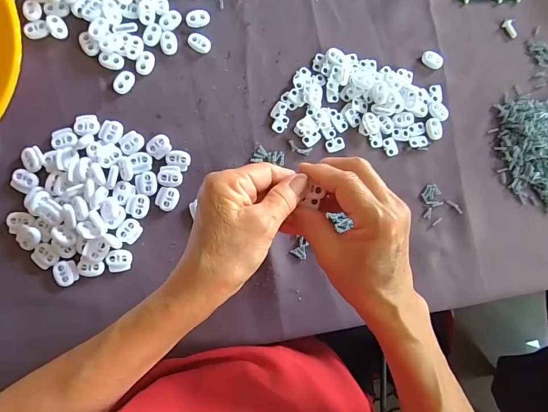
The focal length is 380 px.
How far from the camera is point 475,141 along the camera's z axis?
0.401 meters

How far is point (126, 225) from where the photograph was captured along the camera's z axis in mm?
340

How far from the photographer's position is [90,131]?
34.4 cm

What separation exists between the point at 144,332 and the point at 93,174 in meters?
0.167

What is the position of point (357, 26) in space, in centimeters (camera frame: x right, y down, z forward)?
(8.8, -18.8, 39.5)

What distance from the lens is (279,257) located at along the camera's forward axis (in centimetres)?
35.6

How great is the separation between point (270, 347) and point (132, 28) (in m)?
0.328

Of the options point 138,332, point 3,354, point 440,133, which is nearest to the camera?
point 138,332

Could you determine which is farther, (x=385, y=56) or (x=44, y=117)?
(x=385, y=56)

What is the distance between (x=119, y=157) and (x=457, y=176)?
33.6 cm

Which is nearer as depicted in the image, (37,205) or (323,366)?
(37,205)

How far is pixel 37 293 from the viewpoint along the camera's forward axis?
32.7 centimetres

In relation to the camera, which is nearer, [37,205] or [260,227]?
[260,227]

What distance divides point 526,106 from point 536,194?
95 millimetres

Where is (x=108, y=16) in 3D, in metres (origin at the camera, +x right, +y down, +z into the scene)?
(-0.155, -0.177, 0.354)

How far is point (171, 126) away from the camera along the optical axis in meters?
0.360

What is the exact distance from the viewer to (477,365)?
926mm

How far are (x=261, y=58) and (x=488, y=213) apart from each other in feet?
0.929

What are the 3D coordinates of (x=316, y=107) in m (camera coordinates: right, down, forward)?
(0.042, -0.098, 0.376)

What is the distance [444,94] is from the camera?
0.401 m

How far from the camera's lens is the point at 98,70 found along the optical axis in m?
0.356

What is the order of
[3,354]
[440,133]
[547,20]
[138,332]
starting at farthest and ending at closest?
[547,20] > [440,133] > [3,354] > [138,332]

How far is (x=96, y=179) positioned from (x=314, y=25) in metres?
0.263
